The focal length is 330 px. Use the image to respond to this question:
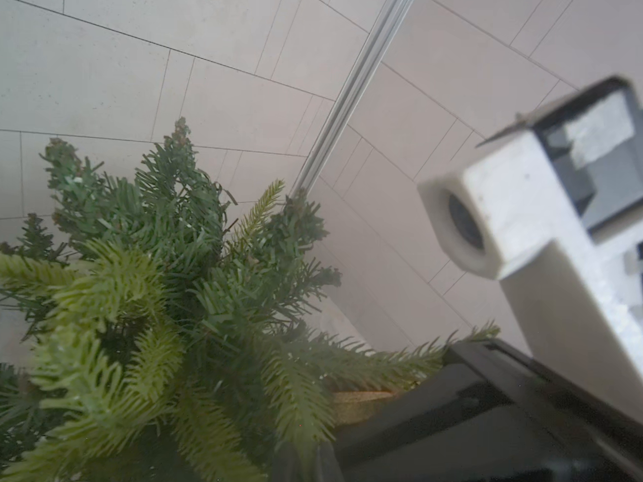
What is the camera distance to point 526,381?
0.362 ft

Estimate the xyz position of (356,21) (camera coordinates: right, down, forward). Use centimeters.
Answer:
(6.1, -36.9, 62.3)

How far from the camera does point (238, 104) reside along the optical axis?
0.566 meters

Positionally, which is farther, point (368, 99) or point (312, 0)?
point (368, 99)

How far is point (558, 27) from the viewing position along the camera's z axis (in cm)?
53.6

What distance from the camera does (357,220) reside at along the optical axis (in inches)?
31.01

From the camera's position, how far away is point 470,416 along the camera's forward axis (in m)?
0.111

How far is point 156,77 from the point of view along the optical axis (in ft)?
1.471

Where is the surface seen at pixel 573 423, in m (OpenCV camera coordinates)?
(0.070, 0.048, 0.092)

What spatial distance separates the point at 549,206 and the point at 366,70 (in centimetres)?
69.1

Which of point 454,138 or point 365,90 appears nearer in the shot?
point 454,138

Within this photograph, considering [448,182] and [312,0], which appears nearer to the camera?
[448,182]

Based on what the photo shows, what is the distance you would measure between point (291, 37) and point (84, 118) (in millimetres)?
328

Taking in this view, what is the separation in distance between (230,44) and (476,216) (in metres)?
0.510

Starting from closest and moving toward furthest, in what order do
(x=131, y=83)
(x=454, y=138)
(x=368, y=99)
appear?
1. (x=131, y=83)
2. (x=454, y=138)
3. (x=368, y=99)

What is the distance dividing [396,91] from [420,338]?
19.36 inches

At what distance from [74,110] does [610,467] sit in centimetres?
53.6

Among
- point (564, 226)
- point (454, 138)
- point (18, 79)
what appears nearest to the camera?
point (564, 226)

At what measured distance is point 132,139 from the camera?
479 mm

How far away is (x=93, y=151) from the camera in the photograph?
1.477 ft

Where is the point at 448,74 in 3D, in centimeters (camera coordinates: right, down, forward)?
(23.0, -28.2, 63.3)

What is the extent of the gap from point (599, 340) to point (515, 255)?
3.3 cm

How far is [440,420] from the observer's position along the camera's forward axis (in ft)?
0.363
